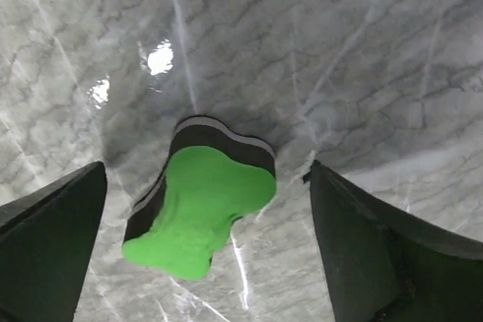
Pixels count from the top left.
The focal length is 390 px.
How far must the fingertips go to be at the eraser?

1.6 centimetres

